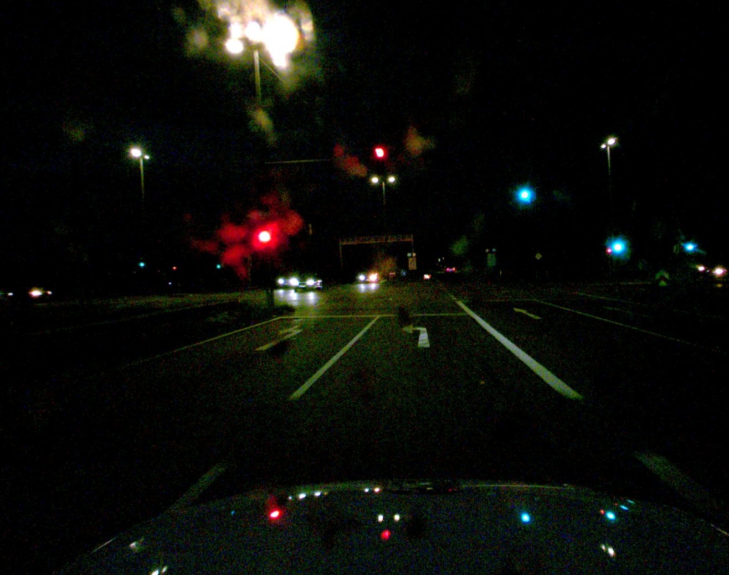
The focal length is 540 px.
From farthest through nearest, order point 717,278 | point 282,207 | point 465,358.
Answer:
1. point 717,278
2. point 282,207
3. point 465,358

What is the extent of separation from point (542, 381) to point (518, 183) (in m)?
23.4

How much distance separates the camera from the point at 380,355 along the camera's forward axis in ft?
34.1

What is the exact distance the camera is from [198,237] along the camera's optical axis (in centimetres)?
6817

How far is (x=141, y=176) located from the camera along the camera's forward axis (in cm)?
4384

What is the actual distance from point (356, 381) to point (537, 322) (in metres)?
9.34

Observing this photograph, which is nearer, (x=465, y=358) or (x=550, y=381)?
(x=550, y=381)

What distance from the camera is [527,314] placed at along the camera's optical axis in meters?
18.4

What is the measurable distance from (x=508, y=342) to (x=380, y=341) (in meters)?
2.93

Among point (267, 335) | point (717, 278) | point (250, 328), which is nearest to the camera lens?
point (267, 335)

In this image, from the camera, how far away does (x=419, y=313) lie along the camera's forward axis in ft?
66.6

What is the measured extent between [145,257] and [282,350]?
119ft

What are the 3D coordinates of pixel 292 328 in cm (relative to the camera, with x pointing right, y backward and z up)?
(-211, -1612, -119)

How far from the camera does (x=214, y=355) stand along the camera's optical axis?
11058 mm

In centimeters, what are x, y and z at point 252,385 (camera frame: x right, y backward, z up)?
(-159, -785, -138)

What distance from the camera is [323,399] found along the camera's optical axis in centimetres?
680

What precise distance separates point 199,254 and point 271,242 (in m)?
48.0

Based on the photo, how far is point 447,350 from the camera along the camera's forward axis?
10.7 meters

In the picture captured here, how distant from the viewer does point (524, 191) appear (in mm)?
29032

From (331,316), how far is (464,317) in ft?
16.5

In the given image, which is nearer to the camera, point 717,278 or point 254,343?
point 254,343

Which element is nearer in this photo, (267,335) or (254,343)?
(254,343)

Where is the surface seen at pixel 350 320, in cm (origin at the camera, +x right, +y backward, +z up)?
(-43, -1807, -110)
